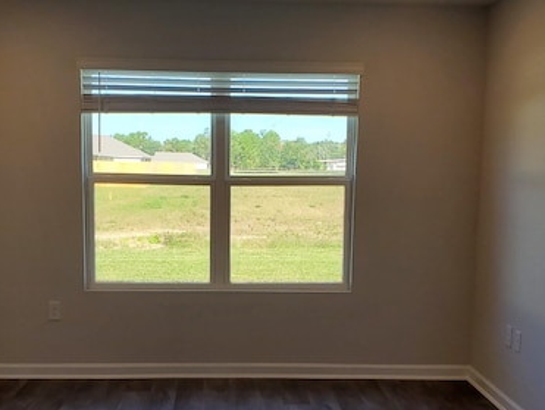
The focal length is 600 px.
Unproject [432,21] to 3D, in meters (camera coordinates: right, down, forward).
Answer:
(1.01, -1.15, 3.94)

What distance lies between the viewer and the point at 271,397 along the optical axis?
3.61 m

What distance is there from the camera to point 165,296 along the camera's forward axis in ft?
12.8

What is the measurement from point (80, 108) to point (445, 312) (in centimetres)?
274

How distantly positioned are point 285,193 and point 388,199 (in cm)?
68

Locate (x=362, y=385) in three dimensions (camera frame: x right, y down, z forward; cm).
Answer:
(59, 119, 387)

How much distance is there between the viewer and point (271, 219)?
13.2 ft

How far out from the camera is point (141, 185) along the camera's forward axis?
395 cm

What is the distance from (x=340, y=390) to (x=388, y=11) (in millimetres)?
2423

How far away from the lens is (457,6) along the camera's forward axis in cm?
392

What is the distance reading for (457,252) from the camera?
13.2 ft

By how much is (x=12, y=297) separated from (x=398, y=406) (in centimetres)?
255

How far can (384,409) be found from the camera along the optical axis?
11.4 feet

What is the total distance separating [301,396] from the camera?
3.65 metres

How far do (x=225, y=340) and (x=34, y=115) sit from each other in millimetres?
1896

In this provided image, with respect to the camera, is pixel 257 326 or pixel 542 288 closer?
pixel 542 288

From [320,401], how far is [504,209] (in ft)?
5.28

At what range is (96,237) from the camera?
3.93m

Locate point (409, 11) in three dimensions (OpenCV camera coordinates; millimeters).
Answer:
(855, -1208, 3915)

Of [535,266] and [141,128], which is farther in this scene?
[141,128]

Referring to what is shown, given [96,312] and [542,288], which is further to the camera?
[96,312]
